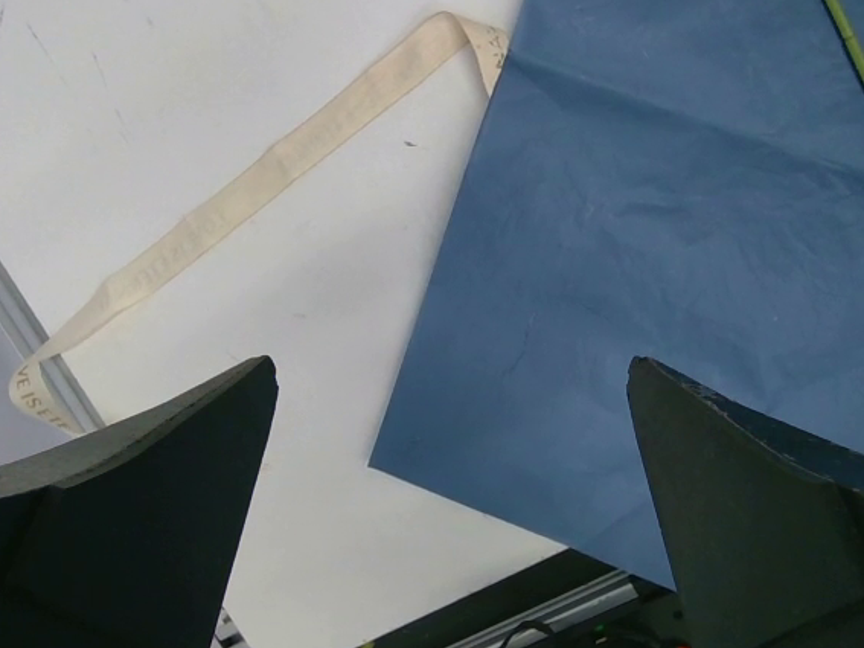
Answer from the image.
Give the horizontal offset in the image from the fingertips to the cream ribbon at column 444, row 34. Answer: Left: 1.1 cm.
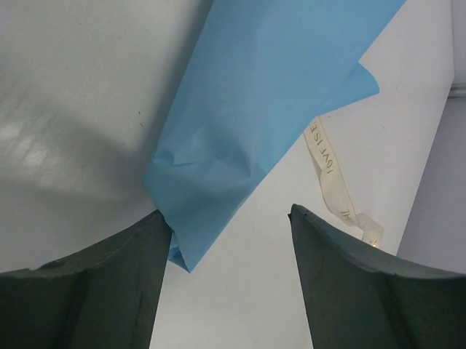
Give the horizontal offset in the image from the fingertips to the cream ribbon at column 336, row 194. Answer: Right: 11.9 cm.
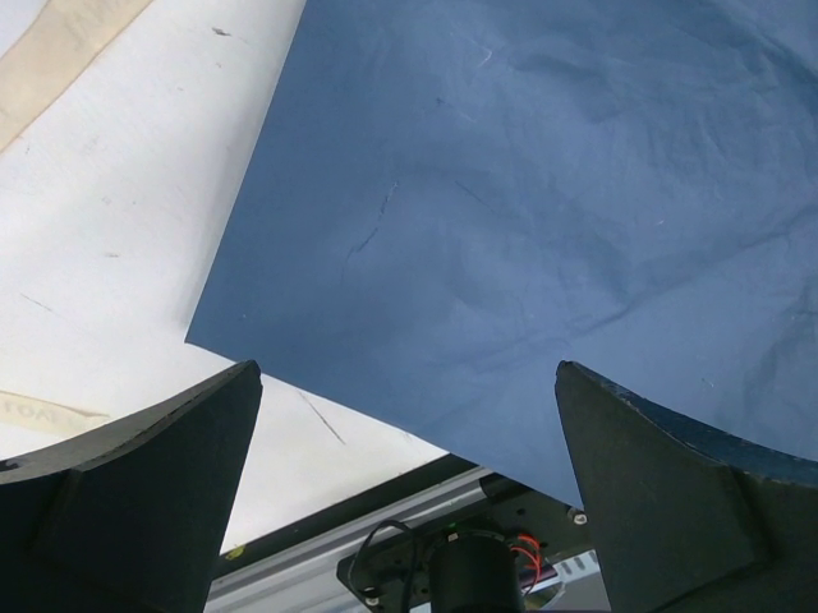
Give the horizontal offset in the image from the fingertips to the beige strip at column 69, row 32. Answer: Left: 14.9 cm.
